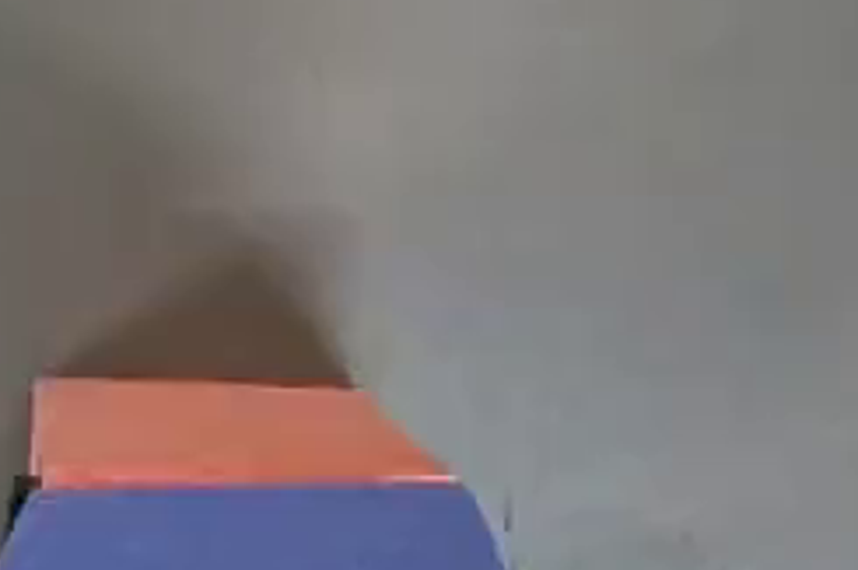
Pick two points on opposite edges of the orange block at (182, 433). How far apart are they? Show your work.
Real span: about 6.4 cm
Edges: (33, 433), (404, 433)
Span in the image = 404 - 33 = 371 px
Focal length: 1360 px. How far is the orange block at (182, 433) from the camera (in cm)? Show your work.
Depth = focal length * real span / span in the image = 1360 * 6.4 / 371 = 23.5 cm
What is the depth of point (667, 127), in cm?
25.3
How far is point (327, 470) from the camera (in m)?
0.21
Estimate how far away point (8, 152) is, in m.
0.24
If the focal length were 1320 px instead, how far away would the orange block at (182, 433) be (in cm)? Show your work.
Depth = focal length * real span / span in the image = 1320 * 6.4 / 371 = 22.8 cm
